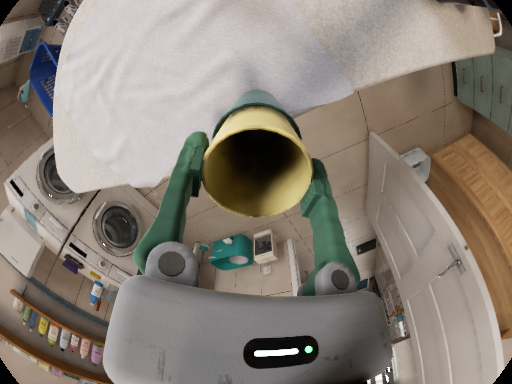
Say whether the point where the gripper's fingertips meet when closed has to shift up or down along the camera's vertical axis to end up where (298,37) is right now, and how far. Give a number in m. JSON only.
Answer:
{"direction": "up", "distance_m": 0.158}

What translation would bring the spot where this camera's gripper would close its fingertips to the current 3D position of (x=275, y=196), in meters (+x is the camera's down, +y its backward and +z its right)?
(0.026, -0.012, 0.015)

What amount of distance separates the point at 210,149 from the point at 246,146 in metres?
0.11

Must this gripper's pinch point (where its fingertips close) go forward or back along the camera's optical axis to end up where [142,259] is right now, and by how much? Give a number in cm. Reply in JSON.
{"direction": "back", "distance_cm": 8.1}

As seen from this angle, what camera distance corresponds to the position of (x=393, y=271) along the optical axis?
3.568 ft

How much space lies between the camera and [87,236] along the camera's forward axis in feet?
2.87

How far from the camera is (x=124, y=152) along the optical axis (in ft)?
0.84

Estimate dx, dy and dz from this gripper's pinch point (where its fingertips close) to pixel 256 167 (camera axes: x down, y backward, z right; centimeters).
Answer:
(-0.2, -4.5, 0.0)

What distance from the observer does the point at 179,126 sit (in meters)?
0.23

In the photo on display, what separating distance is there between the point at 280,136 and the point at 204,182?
111 mm

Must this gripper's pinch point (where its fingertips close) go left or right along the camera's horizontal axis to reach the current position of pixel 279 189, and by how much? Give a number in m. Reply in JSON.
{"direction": "right", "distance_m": 0.019}

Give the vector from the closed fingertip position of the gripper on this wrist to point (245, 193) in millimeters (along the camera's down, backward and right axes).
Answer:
(23, -18, -9)

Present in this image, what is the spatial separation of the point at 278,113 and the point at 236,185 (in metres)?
0.07

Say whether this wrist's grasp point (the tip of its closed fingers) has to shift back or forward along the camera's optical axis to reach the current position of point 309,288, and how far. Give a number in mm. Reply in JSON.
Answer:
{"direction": "back", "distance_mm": 64}

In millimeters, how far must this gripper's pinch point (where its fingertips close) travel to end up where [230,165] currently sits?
37

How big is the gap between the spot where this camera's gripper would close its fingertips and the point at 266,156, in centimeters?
5.9

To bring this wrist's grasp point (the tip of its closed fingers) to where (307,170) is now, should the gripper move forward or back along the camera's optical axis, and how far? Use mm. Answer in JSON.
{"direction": "back", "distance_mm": 19}

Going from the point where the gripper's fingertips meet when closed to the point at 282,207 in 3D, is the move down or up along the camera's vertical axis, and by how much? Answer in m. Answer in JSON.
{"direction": "down", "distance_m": 0.034}

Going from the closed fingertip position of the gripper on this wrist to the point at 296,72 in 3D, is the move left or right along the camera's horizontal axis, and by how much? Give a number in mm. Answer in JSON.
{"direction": "right", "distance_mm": 49}

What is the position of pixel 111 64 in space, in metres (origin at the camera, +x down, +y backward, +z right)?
(-0.179, -0.156, -0.203)
